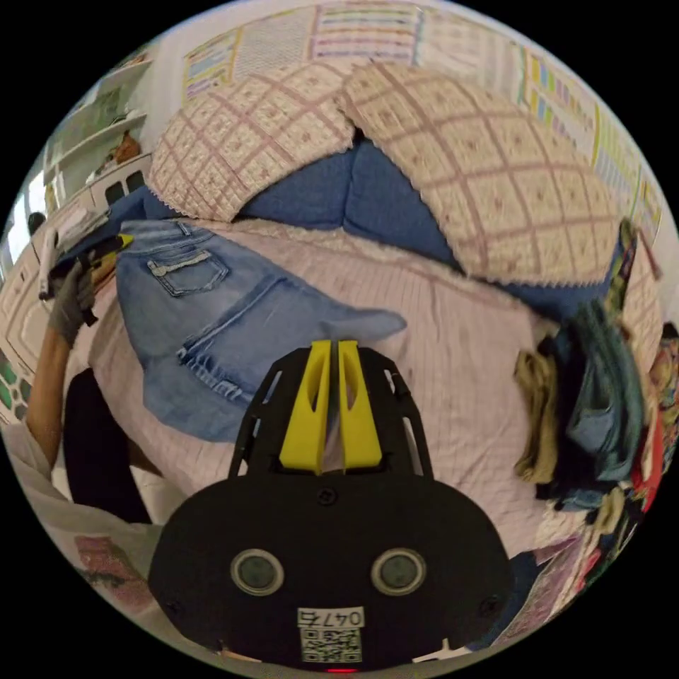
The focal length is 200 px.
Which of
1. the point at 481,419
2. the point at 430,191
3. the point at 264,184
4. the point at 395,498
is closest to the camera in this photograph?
the point at 395,498

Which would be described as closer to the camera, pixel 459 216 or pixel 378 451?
pixel 378 451

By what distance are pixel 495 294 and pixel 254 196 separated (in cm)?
67.6

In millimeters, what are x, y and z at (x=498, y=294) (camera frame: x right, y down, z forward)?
(411, -130, 412)

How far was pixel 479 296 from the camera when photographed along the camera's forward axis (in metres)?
0.394

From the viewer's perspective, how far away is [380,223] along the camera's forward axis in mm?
411

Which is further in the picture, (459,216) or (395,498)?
(459,216)

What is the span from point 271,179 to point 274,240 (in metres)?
0.167

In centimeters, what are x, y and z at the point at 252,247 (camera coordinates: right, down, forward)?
(-21.2, -23.0, 40.9)

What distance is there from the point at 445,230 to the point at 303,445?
1.516 ft

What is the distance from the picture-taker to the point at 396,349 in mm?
287

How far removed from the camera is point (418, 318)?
0.326 meters

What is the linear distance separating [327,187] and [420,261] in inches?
11.59

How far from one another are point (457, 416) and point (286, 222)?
1.911 feet

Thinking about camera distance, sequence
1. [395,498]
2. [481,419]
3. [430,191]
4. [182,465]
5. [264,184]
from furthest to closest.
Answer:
[264,184] > [430,191] > [481,419] > [182,465] > [395,498]

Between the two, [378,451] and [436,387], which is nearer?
[378,451]

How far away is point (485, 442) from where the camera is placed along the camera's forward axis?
22.0 centimetres

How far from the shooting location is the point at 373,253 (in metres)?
0.432

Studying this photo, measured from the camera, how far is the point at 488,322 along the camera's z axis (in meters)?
0.349

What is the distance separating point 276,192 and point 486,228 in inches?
19.70

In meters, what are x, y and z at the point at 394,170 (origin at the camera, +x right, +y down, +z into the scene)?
(0.114, -0.376, 0.321)

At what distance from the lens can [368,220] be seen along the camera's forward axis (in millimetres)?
421

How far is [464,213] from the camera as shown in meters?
0.313
